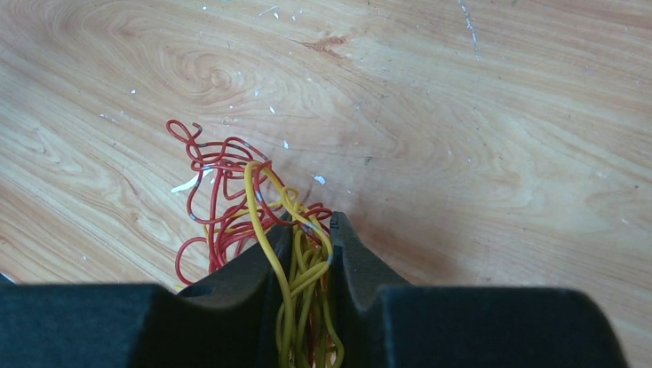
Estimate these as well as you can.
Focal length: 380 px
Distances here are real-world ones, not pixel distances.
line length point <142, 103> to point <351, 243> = 18.0 cm
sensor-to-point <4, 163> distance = 25.7 cm
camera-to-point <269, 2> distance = 21.1 cm
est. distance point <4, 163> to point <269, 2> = 20.9 cm
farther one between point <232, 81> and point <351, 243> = point <232, 81>
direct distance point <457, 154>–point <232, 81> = 12.7 cm
